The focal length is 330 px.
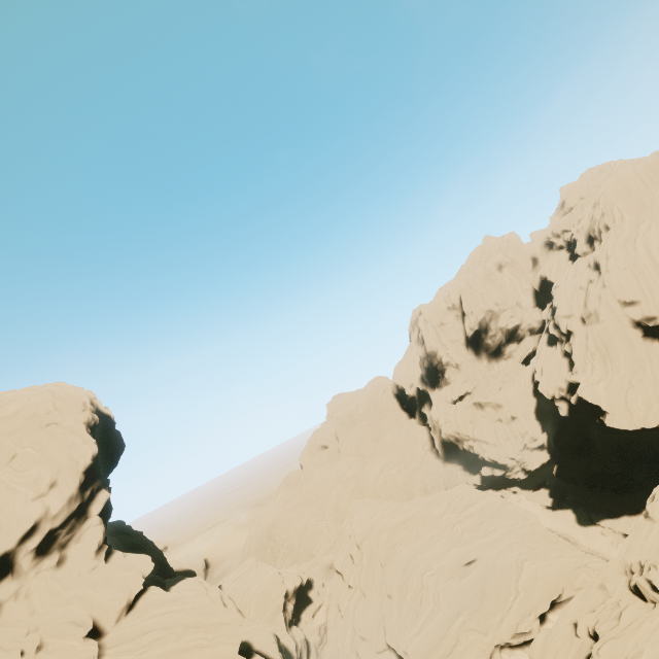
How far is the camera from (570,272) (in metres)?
55.8

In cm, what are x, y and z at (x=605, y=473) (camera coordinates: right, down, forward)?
(3886, 2019, 4631)

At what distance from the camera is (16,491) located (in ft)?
80.3

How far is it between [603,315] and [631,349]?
521 cm

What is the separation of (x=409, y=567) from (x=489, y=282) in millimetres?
51931

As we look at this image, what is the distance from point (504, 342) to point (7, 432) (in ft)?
248

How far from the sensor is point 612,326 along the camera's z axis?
43.6 meters

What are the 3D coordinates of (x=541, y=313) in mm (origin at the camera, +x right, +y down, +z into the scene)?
(43308, -3267, 67438)

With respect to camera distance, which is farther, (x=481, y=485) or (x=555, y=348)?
(x=481, y=485)

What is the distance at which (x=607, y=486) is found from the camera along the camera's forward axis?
48438 mm

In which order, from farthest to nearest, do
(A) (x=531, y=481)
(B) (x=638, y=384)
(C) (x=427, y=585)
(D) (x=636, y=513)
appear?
1. (A) (x=531, y=481)
2. (D) (x=636, y=513)
3. (B) (x=638, y=384)
4. (C) (x=427, y=585)

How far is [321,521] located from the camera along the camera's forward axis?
72875 mm

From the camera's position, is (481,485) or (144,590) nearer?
(144,590)

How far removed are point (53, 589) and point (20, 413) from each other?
48.8ft

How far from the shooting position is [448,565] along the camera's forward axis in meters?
37.4

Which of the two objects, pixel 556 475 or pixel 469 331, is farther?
pixel 469 331

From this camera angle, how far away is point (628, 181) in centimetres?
5019

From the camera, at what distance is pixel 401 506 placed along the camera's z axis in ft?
158

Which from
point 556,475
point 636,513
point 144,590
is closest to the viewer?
point 144,590

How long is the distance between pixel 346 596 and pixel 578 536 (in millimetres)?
34734

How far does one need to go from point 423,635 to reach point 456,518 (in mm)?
14330

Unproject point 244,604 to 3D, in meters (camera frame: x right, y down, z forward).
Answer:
(-11.39, 36.94, 44.19)

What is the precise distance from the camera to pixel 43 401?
101 ft
